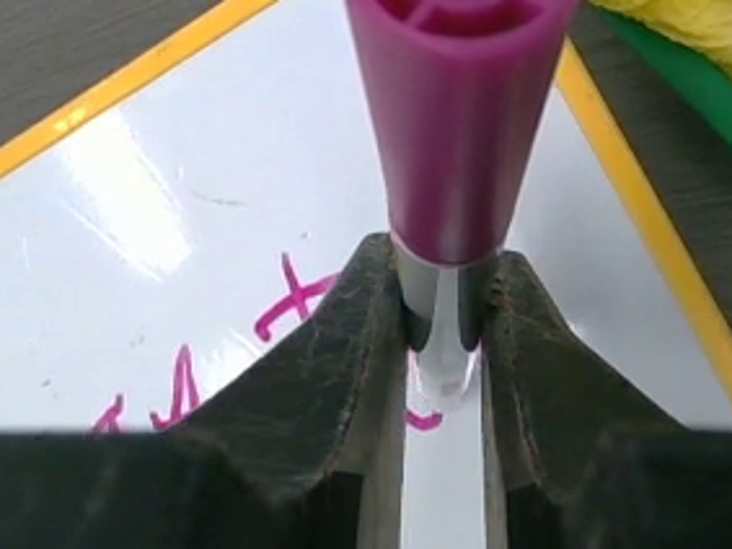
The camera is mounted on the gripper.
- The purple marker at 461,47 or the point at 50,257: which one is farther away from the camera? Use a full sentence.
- Between the purple marker at 461,47 and the point at 50,257, the object deeper in the scene is the point at 50,257.
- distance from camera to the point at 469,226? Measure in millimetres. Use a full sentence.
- The point at 469,226 is at a depth of 84 millimetres.
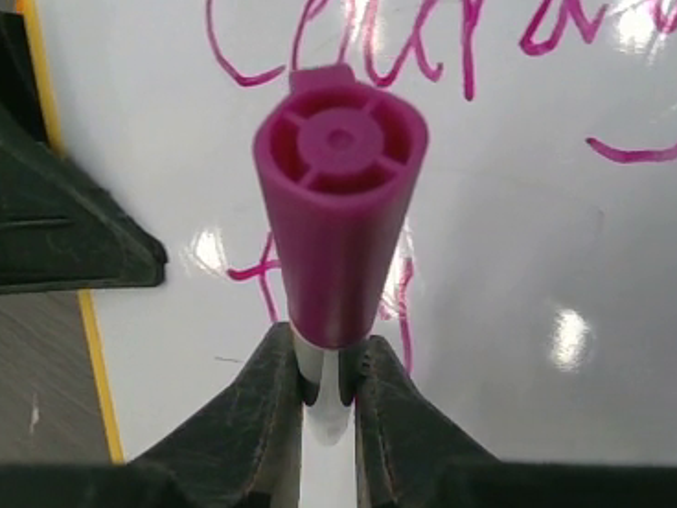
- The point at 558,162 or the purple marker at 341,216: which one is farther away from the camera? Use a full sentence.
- Between the point at 558,162 and the purple marker at 341,216, the object deeper in the scene is the point at 558,162.
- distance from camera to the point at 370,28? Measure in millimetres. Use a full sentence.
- The point at 370,28 is at a depth of 187 millimetres.
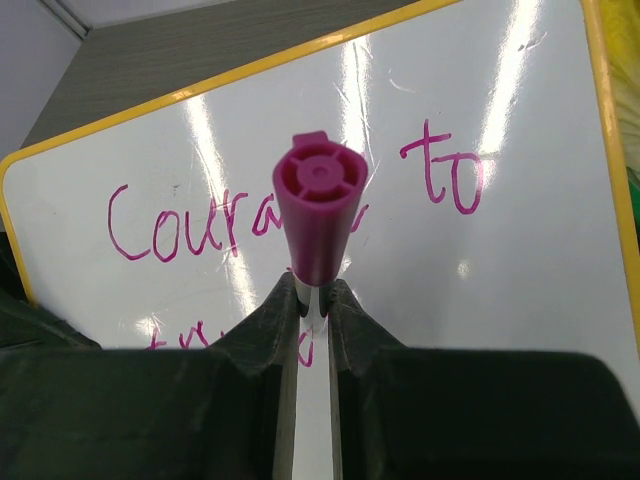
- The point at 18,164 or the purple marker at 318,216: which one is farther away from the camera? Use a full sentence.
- Between the point at 18,164 and the purple marker at 318,216, the object deeper in the scene is the point at 18,164.
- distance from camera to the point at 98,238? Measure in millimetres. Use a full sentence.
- The point at 98,238 is at a depth of 240 millimetres.
